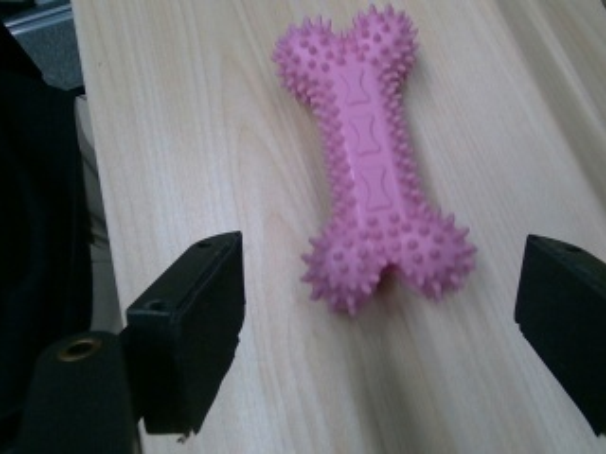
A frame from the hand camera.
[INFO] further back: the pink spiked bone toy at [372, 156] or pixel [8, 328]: pixel [8, 328]
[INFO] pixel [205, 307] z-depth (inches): 3.0
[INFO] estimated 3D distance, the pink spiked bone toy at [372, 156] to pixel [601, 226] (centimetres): 9.4
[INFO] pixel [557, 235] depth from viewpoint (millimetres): 149
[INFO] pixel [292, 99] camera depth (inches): 7.3
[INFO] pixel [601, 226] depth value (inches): 5.8
